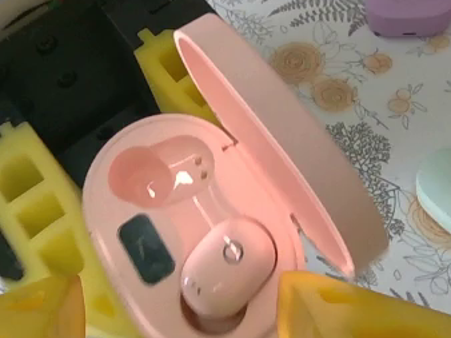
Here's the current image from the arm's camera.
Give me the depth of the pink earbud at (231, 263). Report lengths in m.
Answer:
It's about 0.10 m away.
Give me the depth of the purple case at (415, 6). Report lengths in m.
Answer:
It's about 0.35 m away.
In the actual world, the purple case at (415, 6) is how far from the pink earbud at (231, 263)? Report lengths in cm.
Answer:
Around 31 cm, point to point.
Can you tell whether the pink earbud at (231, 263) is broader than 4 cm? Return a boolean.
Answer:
False
